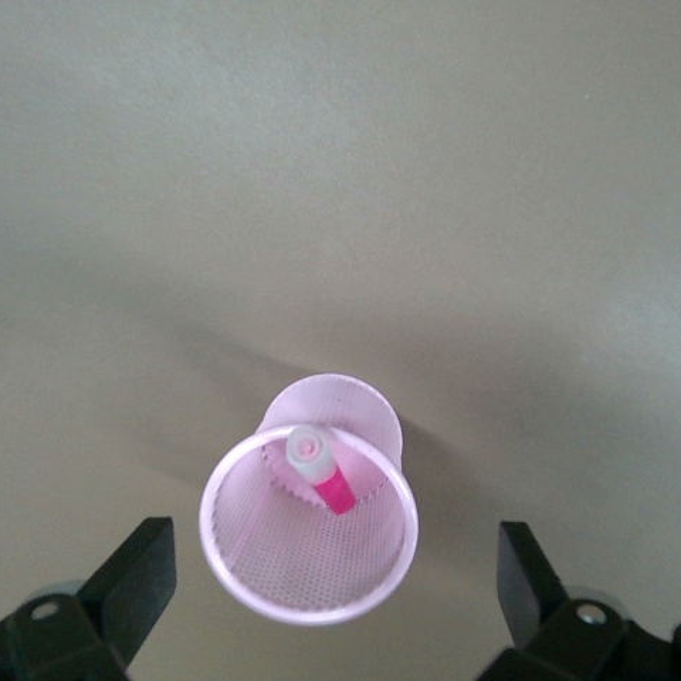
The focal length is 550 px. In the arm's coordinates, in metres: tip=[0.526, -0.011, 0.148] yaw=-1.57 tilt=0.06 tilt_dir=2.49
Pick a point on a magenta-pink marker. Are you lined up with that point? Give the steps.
Magenta-pink marker: at (319, 473)
Going straight down, the gripper lands at: (363, 418)
Offset right in the image ≈ -0.012 m
Offset up in the image ≈ 0.005 m (measured parallel to the ground, though from here the point appears below the landing spot)
Image right, in the arm's axes = (cos(yaw), sin(yaw)) = (cos(-1.57), sin(-1.57)) = (0.001, -1.000)
Image up, in the arm's axes = (-sin(yaw), cos(yaw)) = (1.000, 0.001)
Move = offset right · image right + offset up · image up = -0.012 · (0.001, -1.000) + 0.005 · (1.000, 0.001) = (0.005, 0.012) m
Target = tip + move = (0.526, -0.011) + (0.005, 0.012) = (0.531, 0.001) m
Length of the move = √(0.005² + 0.012²) = 0.013 m
Lined up (within 0.02 m)? 0.013 < 0.02, so yes
